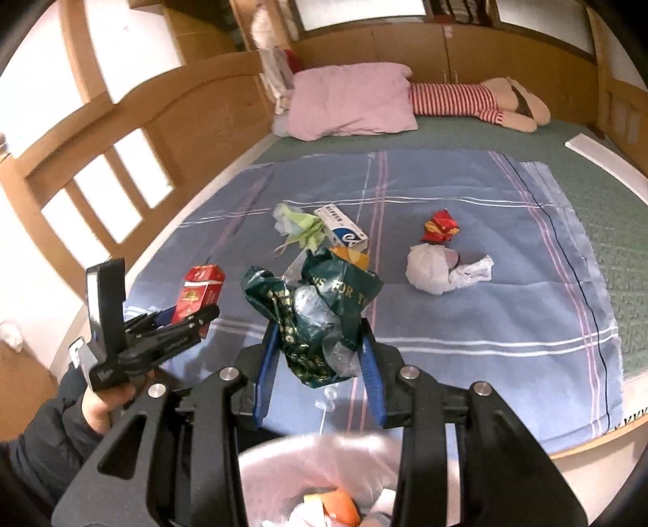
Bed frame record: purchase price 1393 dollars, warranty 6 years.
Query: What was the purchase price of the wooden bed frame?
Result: 1393 dollars
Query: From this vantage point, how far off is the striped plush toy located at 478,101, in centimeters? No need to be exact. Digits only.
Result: 71
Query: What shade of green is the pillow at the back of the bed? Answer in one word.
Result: Pink
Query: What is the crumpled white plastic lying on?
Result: The blue cloth
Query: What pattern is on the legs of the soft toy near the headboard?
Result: They have red and white horizontal stripes.
